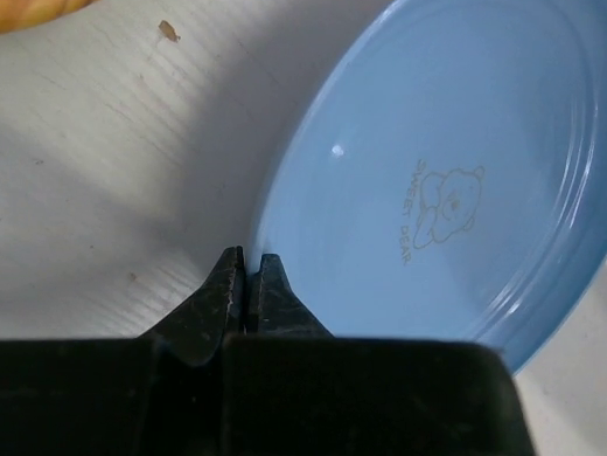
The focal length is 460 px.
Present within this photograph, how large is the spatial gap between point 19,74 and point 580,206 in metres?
0.245

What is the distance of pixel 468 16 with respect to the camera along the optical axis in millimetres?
160

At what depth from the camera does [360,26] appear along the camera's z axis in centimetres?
16.6

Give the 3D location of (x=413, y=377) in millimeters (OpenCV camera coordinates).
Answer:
(8, 11, 34)

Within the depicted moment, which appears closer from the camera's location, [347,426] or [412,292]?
[347,426]

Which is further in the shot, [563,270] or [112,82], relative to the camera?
[563,270]

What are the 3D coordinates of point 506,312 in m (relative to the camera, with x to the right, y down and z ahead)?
(0.102, 0.043, 0.240)

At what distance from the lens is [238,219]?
0.165m

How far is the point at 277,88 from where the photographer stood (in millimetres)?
158

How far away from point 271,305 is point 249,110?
0.082 metres

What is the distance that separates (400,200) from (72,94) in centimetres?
12.2

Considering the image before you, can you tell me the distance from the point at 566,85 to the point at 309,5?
121 millimetres

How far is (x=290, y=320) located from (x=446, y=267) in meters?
0.139

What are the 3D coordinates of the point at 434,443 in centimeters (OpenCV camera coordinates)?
(0.9, 1.4, 3.1)

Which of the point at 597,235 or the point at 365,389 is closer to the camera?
the point at 365,389

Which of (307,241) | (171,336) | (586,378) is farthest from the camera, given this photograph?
(586,378)

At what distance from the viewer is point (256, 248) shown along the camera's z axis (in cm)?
13.4

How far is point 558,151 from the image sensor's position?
0.218 m

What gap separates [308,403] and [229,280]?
0.275 ft

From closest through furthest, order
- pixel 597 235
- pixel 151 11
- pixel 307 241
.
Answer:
pixel 151 11, pixel 307 241, pixel 597 235

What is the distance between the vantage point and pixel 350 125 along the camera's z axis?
0.157 m

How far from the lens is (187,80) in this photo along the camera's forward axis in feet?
0.467

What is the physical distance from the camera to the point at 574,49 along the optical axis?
0.624ft
